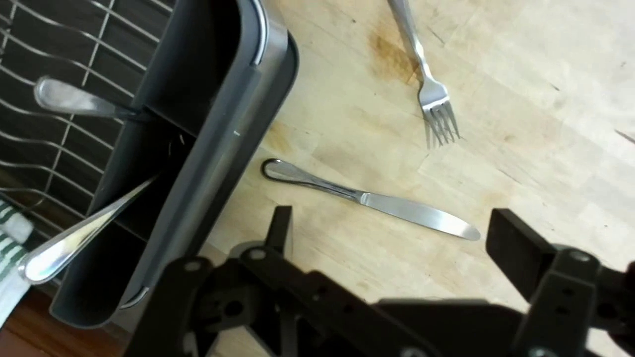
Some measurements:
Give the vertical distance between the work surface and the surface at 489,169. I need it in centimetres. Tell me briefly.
Its height is 0.0 centimeters.

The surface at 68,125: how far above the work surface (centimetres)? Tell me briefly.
It's 5.9 centimeters up.

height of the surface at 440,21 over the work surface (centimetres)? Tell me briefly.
Its height is 0.0 centimeters.

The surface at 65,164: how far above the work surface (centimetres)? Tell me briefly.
Its height is 5.9 centimeters.

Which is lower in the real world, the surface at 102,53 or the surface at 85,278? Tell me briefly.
The surface at 102,53 is lower.

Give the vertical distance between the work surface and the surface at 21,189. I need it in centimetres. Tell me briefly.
It's 7.5 centimeters up.

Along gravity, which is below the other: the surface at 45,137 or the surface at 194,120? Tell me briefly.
It's the surface at 45,137.

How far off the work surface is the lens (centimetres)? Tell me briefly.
It's 39.1 centimeters up.

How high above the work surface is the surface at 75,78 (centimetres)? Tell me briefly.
Its height is 5.7 centimeters.

